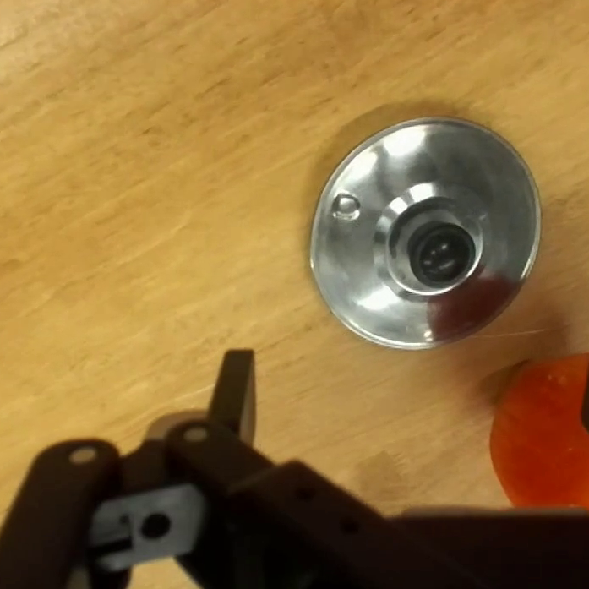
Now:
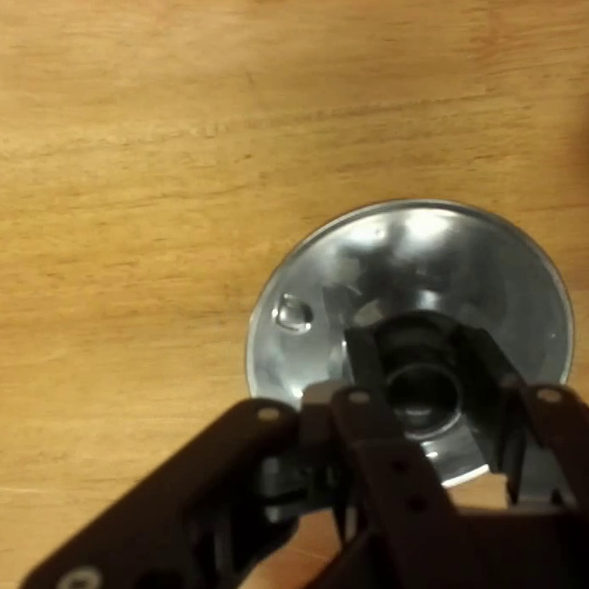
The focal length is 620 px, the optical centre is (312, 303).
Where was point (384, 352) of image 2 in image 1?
moved
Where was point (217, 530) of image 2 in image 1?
on the gripper
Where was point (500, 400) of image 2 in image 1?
on the gripper
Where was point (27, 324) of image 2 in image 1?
[143, 198]
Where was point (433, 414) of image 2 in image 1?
moved
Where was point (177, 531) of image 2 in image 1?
on the gripper
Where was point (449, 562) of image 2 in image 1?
on the gripper
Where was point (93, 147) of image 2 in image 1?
out of view
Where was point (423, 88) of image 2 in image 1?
out of view
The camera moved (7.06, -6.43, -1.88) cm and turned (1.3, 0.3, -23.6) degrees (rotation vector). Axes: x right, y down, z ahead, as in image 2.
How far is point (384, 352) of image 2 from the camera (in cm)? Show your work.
Match in image 1: it moved, so can't triangulate
Depth ≈ 16.7 cm
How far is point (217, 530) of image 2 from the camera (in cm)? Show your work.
Match in image 1: it moves with the camera, so can't triangulate
Depth ≈ 9.7 cm
